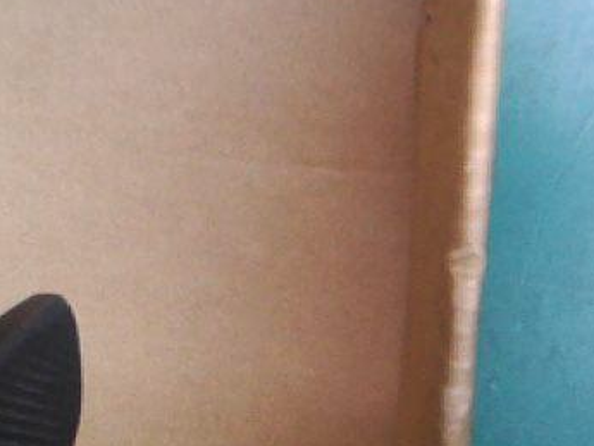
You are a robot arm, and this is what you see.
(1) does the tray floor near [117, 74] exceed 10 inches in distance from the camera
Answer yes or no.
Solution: no
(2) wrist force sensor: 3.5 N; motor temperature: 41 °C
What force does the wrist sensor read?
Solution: The wrist force sensor reads 3.5 N.
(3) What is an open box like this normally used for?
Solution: It is normally used for holding, storing or carrying things.
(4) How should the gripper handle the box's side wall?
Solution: Grip it gently, because squeezing too hard could crush or bend the wall.
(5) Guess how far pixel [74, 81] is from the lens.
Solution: 8.2 inches
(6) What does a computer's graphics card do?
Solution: It processes and produces the images shown on the screen.
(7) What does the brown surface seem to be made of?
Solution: It seems to be made of cardboard.
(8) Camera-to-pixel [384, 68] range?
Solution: 7.8 inches
